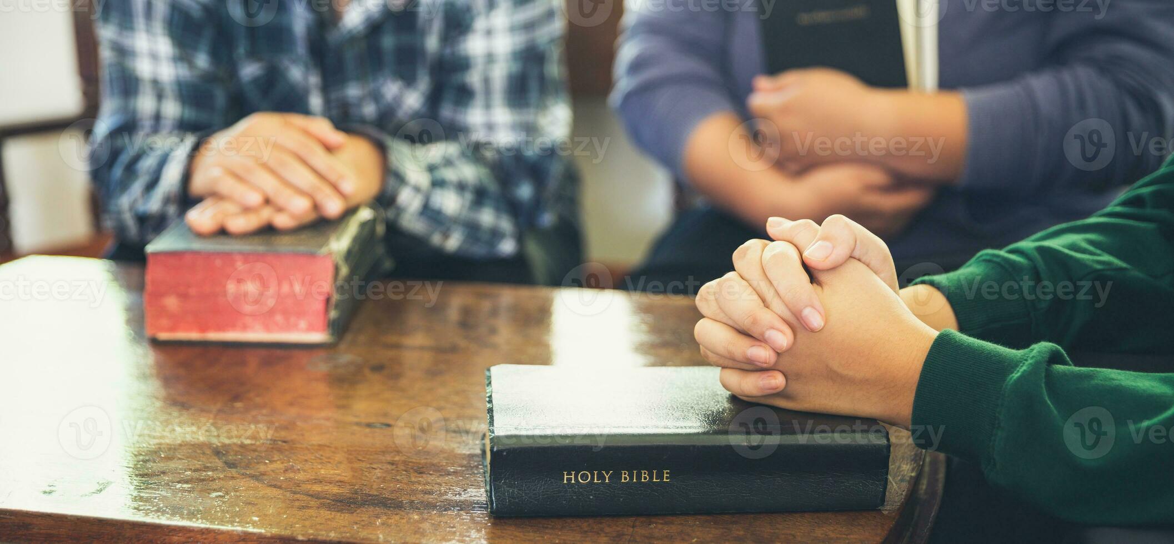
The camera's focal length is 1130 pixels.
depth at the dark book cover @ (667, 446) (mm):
627
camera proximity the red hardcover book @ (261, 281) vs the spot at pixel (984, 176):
red hardcover book @ (261, 281)
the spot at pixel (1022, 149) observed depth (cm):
102.4
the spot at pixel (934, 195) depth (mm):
1077
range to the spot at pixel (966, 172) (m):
1.032
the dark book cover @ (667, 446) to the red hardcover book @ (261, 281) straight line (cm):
36.8
